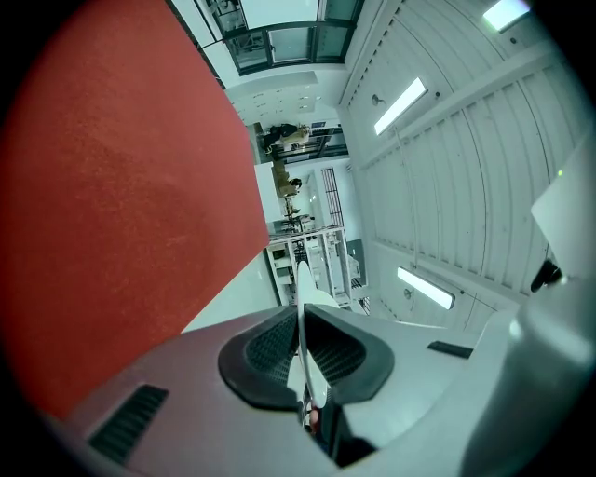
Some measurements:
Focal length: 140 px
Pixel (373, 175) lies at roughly 219.8 cm from the camera.
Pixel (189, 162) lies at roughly 16.0 cm from the camera.
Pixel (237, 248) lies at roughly 27.0 cm from the camera.
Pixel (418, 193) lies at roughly 134.3 cm from the camera.
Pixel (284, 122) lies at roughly 253.7 cm from the camera.
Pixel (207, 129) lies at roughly 20.3 cm from the camera.
